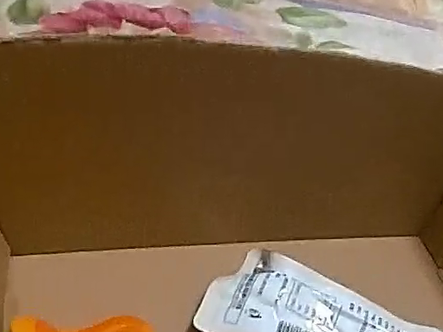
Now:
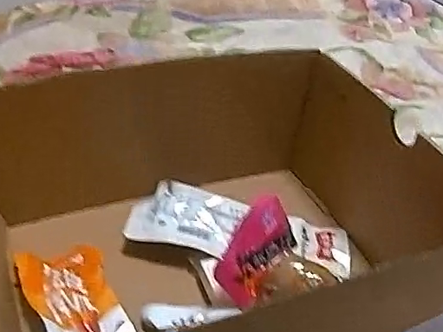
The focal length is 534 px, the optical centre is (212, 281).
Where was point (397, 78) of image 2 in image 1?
out of view
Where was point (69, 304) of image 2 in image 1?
out of view
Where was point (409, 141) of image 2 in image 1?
out of view
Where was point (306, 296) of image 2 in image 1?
out of view
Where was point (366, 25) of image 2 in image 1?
out of view
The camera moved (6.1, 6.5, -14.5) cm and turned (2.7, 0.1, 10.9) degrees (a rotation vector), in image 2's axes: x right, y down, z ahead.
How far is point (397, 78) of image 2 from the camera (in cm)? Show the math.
Same point in image 1: out of view, so can't triangulate
Estimated depth ≈ 73.5 cm
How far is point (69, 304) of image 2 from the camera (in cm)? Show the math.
Same point in image 1: out of view, so can't triangulate
Estimated depth ≈ 35.2 cm
